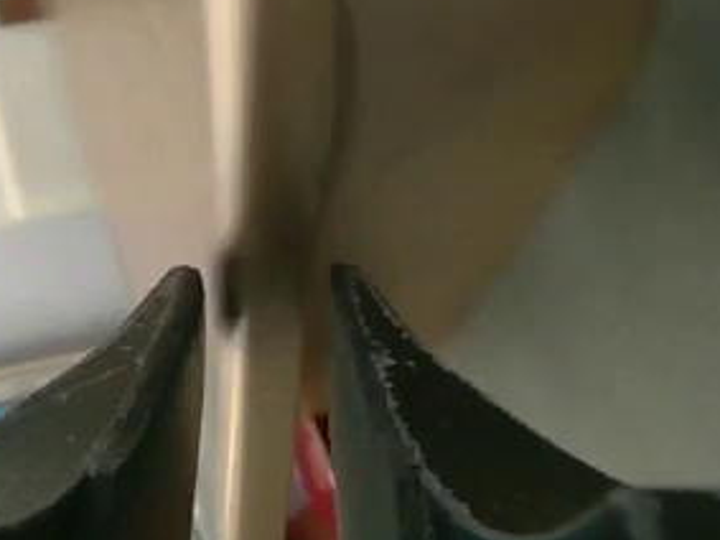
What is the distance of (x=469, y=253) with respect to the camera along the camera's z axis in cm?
19.8

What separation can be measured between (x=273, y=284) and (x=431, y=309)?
6.4cm

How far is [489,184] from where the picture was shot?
6.97 inches

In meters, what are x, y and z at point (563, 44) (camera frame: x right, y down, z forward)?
(0.031, -0.034, 0.151)

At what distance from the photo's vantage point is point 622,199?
0.174m

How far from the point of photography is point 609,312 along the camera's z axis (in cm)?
18.8

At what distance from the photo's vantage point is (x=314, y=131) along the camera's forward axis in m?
0.140

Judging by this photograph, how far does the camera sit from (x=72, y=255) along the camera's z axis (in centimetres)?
90.7

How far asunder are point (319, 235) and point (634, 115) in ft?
0.185

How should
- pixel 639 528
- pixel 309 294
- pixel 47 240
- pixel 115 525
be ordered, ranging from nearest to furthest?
pixel 639 528 < pixel 115 525 < pixel 309 294 < pixel 47 240

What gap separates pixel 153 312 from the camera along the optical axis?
11.9cm

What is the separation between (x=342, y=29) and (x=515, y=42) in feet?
0.095

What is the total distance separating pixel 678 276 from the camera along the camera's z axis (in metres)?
0.167

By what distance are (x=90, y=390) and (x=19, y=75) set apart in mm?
580

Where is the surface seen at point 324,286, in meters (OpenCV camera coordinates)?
(-0.006, 0.002, 0.164)

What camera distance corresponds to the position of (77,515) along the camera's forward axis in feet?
0.210

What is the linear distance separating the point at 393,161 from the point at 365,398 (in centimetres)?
6.4

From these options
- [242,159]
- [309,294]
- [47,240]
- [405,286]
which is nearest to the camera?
[242,159]

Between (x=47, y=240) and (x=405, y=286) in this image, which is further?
(x=47, y=240)

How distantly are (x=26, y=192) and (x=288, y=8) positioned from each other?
543mm

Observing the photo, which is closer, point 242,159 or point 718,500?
point 718,500

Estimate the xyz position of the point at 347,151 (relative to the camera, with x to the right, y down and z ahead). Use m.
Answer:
(-0.002, -0.018, 0.148)
